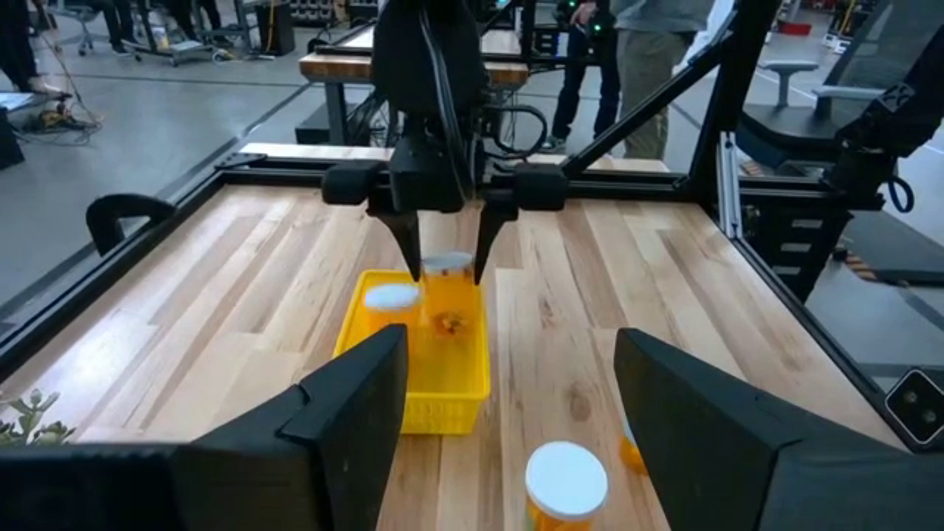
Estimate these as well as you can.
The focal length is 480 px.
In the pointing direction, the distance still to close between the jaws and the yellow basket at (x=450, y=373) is 10 in.
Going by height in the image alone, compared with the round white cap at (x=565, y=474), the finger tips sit higher.
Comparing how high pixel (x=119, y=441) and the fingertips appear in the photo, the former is lower.
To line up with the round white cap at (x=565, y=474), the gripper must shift right.
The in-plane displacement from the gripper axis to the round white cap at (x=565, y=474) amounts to 2 in right and 6 in down.
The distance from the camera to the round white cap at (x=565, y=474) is 10 in.
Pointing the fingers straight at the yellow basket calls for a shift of 1 in left and 7 in down.
